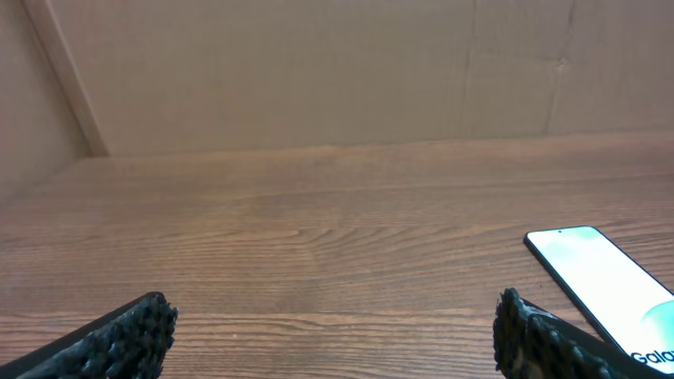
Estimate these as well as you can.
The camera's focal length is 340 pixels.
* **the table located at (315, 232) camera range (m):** 0.40
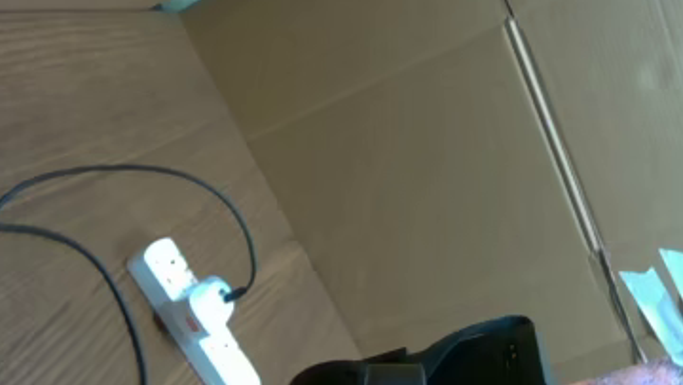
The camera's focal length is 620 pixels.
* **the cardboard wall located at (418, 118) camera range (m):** 0.93
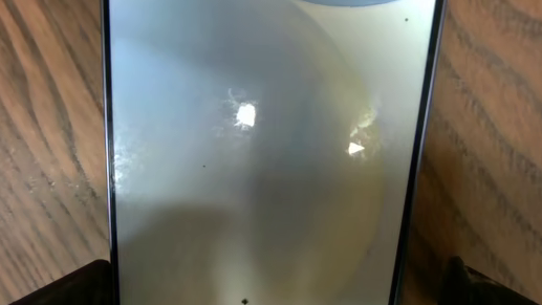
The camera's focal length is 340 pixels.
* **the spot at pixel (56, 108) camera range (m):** 0.09
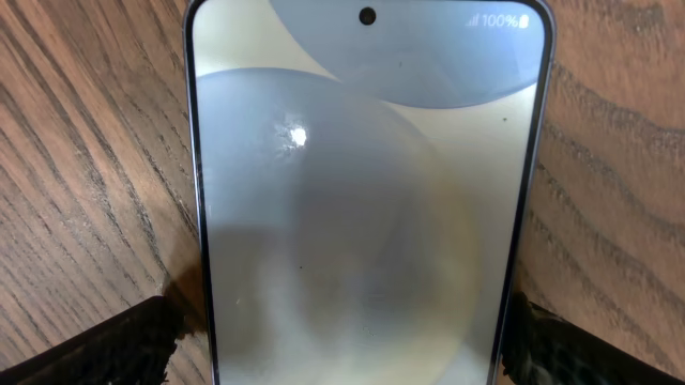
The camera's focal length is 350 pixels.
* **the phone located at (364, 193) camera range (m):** 0.08
